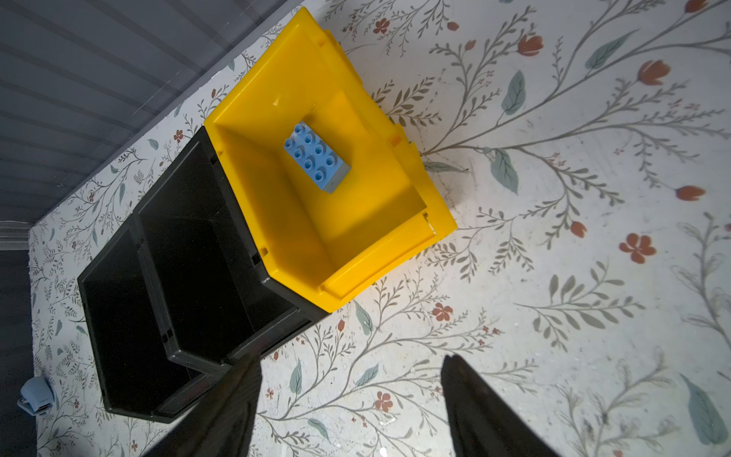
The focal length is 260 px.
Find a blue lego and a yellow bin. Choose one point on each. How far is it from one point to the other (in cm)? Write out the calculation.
Blue lego: at (323, 165), depth ~ 23.3 cm
Yellow bin: at (333, 240), depth ~ 24.5 cm
Offset across the image ~ 6.4 cm
Depth offset = 24.5 - 23.3 = 1.2 cm
Total distance = sqrt(offset across the image**2 + depth offset**2) = sqrt(6.4**2 + 1.2**2) = 6.5 cm
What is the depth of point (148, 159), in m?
0.38
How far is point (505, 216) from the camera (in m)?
0.19
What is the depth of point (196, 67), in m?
0.37
